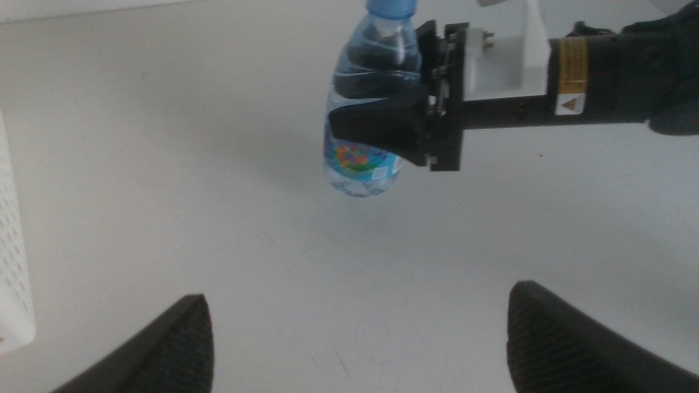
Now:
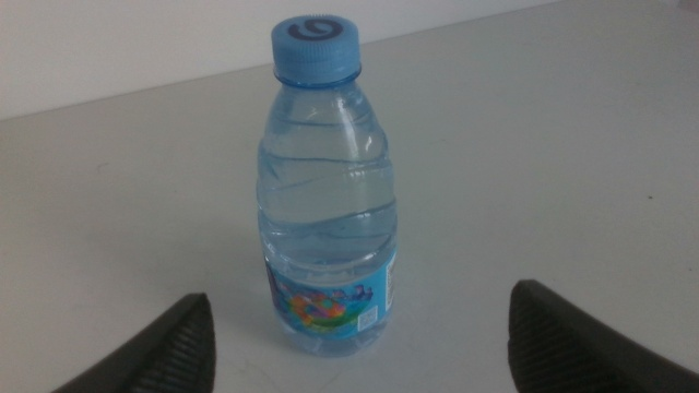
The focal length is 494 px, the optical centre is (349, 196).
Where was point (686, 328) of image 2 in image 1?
[532, 240]
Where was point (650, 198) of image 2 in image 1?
[543, 151]
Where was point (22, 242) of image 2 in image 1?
[93, 134]
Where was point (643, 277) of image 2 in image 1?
[518, 206]
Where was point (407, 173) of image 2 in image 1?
hidden
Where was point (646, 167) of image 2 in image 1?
[548, 127]
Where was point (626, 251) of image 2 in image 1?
[513, 188]
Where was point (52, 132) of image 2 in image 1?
[95, 37]
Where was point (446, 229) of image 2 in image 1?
hidden
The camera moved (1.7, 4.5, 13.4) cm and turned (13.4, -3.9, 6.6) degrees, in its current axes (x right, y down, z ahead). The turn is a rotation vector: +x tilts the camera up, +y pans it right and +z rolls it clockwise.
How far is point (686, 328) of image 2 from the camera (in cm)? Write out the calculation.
Match in image 1: (532, 240)
Lens distortion: small
With the camera's turn undone = (532, 240) rotated by (-13.4, 3.9, -6.6) degrees = (592, 338)
Parallax in x = 592 − 686 = -94 px
Pixels from centre = 592 − 349 = 243 px
Depth = (focal length × move right − pixels from centre × move ahead) ÷ parallax = (494 × 1.7 − 243 × 13.4) ÷ (-94) = (839.8 − 3256.2) ÷ (-94) = -2416.4 ÷ (-94) = 25.7 cm
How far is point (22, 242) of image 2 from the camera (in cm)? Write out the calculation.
Match in image 1: (93, 134)
Lens distortion: small
With the camera's turn undone = (93, 134) rotated by (-13.4, 3.9, -6.6) degrees = (135, 277)
Parallax in x = 135 − 22 = 113 px
Pixels from centre = 135 − 349 = -214 px
Depth = (focal length × move right − pixels from centre × move ahead) ÷ parallax = (494 × 1.7 − (-214) × 13.4) ÷ 113 = (839.8 − (-2867.6)) ÷ 113 = 3707.4 ÷ 113 = 32.8 cm
